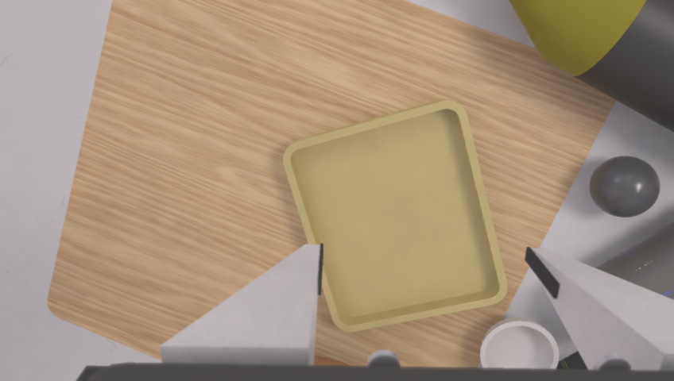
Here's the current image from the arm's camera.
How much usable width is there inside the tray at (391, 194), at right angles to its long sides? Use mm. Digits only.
119
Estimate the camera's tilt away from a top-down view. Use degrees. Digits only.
16
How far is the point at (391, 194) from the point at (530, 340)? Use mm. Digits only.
152
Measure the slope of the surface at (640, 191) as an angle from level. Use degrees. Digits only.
7
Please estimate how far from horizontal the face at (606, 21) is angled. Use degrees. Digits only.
16
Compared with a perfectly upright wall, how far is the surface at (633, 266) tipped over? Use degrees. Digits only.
23
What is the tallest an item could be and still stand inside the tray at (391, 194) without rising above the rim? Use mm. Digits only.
13
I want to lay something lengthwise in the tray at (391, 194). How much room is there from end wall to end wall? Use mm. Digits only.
138
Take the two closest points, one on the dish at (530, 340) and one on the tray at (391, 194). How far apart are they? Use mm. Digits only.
16
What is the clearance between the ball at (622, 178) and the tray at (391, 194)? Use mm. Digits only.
64
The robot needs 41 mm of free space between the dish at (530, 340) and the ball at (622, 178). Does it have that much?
yes
